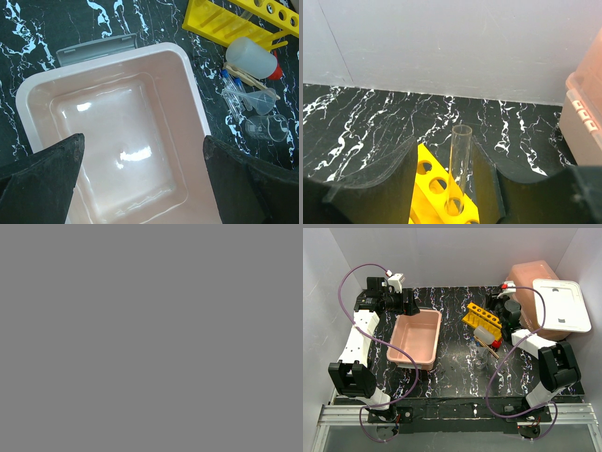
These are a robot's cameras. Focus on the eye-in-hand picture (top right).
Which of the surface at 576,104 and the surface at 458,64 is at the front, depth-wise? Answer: the surface at 576,104
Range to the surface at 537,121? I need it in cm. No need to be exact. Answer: ~43 centimetres
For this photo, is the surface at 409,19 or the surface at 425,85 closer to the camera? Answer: the surface at 409,19
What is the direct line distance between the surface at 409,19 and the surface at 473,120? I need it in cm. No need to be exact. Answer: ~24 centimetres
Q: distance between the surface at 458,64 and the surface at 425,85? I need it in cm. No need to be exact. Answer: ~11 centimetres
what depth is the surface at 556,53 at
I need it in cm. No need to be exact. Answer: ~38 centimetres
